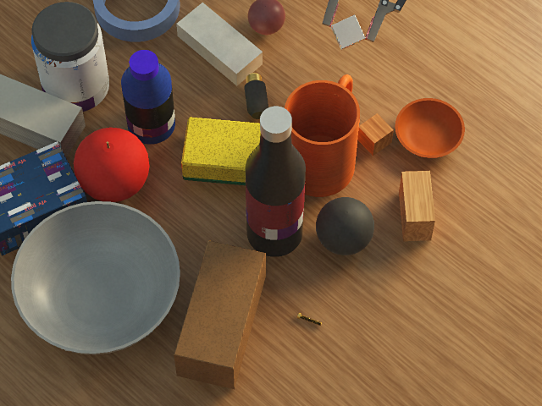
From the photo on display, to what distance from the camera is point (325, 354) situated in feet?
5.289

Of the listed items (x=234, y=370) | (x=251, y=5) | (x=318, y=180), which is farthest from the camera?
(x=251, y=5)

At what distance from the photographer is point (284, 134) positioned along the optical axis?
1.473 m

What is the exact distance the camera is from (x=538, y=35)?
179.9 centimetres

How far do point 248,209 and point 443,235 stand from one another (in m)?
0.221

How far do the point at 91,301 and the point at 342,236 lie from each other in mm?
270

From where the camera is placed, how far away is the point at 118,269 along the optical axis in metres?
1.653

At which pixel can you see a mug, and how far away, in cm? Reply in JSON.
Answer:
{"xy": [325, 123], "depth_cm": 170.6}

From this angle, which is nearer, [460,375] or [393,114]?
[460,375]

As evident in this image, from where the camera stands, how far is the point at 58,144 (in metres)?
1.673

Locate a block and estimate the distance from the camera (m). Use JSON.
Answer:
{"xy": [417, 205], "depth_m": 1.643}

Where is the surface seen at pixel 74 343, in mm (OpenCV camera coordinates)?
(-199, 143, 1596)

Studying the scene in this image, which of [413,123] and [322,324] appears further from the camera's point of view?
[413,123]

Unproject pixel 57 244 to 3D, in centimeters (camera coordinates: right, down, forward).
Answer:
(-22.4, 4.3, 164.7)

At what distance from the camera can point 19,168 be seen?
1.659 metres

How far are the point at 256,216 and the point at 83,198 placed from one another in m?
0.188

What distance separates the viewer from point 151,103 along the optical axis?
165.6 cm

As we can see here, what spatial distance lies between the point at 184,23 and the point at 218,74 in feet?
0.230

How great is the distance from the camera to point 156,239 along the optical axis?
1.636 meters
